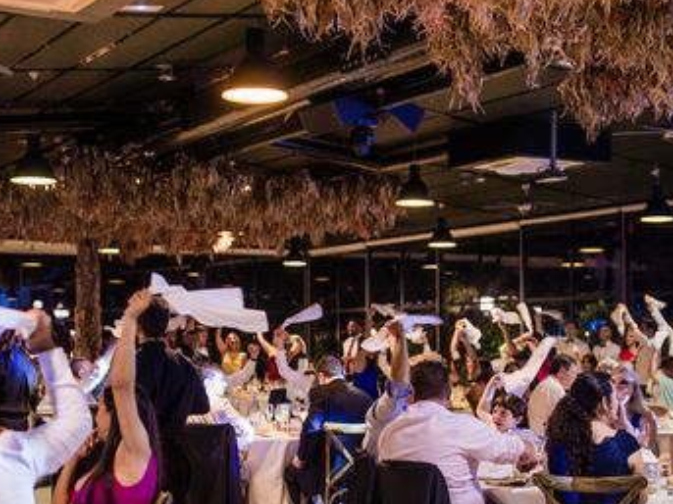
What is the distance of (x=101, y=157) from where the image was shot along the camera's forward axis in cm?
1340

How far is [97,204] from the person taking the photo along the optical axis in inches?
540

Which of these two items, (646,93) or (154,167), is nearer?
(646,93)

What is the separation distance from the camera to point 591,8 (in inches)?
241

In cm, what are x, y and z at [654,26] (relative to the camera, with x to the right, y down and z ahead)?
(162, -115, 631)

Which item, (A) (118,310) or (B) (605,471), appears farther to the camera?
(A) (118,310)

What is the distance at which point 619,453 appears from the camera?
5862 mm

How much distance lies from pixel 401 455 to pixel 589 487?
103 cm

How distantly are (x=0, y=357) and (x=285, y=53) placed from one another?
135 inches

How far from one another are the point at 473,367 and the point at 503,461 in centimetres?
619

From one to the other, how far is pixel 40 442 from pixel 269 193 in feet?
36.2

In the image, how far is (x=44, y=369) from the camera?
166 inches

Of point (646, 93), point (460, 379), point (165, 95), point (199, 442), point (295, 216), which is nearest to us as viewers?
point (646, 93)

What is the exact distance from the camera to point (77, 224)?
1542 centimetres

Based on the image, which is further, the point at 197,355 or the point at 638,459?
the point at 197,355

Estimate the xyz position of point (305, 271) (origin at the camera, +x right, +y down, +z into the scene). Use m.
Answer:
(-0.66, 0.42, 26.38)

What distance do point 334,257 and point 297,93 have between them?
15.9 m

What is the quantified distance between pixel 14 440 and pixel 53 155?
399 inches

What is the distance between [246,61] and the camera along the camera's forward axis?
8742mm

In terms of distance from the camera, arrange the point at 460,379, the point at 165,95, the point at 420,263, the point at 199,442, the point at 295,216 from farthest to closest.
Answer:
1. the point at 420,263
2. the point at 460,379
3. the point at 295,216
4. the point at 165,95
5. the point at 199,442

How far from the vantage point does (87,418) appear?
13.8 ft

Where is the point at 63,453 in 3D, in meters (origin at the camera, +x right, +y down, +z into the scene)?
(-0.90, 0.67, 4.09)

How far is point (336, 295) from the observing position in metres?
25.4
